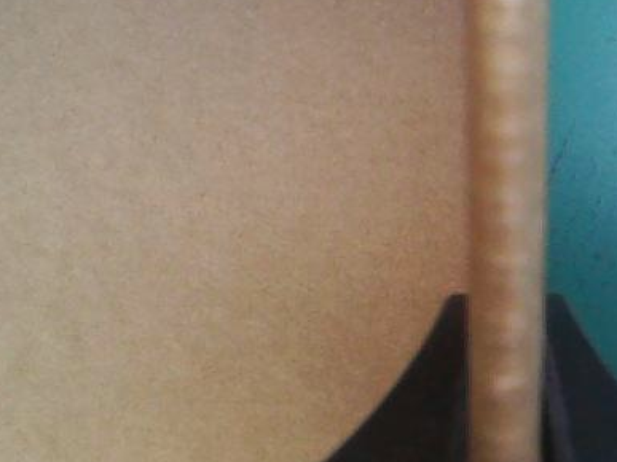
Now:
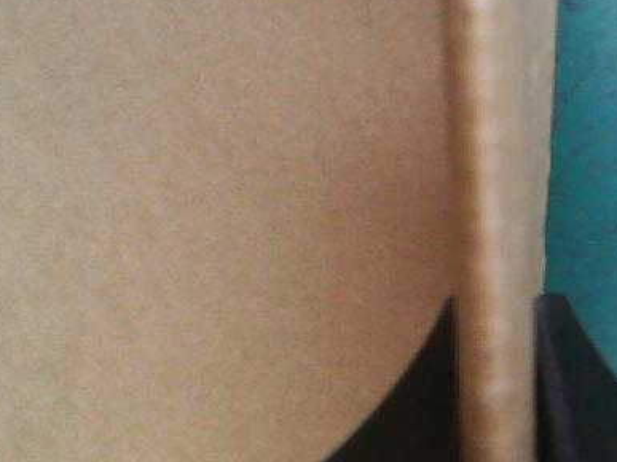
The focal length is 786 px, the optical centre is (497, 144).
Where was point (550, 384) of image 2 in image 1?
on the gripper
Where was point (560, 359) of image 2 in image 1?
on the gripper
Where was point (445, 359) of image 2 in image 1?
on the gripper
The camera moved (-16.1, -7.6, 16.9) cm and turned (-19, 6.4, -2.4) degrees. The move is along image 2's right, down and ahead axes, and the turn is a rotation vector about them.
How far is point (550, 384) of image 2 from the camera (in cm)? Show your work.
Match in image 1: it moves with the camera, so can't triangulate
Estimated depth: about 9.1 cm
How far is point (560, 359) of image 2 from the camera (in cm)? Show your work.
Match in image 1: it moves with the camera, so can't triangulate
Estimated depth: about 9.7 cm
